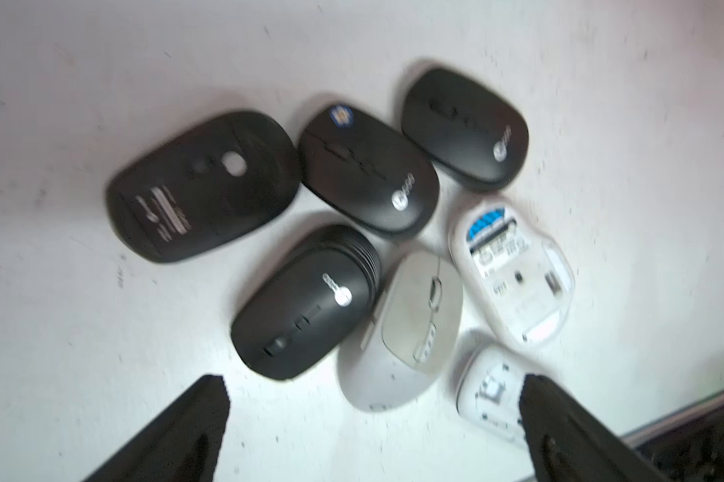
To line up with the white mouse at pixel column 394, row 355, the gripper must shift right.
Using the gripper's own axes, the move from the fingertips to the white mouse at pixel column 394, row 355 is 1.3 centimeters to the right, 7.4 centimeters down and 7.6 centimeters forward.
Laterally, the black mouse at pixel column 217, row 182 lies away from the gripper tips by 7.9 centimeters to the left.
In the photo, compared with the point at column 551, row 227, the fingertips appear lower.
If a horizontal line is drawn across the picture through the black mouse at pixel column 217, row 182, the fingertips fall below it.
